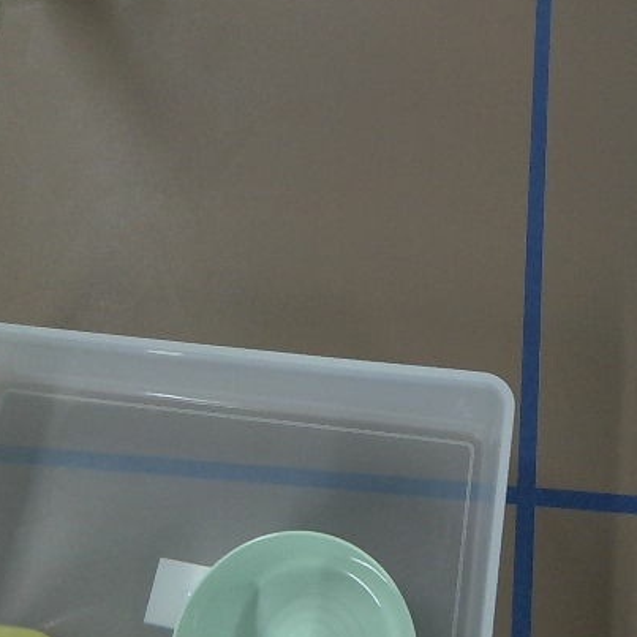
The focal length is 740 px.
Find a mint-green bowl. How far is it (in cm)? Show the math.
Pixel: (296, 617)
Opposite edges: (184, 614), (408, 614)
Apparent size = 408 − 184 = 224 px
Real size ≈ 10.8 cm
Distance = focal length × real size ÷ apparent size = 740 × 10.8 ÷ 224 = 35.7 cm
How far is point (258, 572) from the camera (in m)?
0.39
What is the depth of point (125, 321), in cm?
45.1
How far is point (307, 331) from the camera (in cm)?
43.9
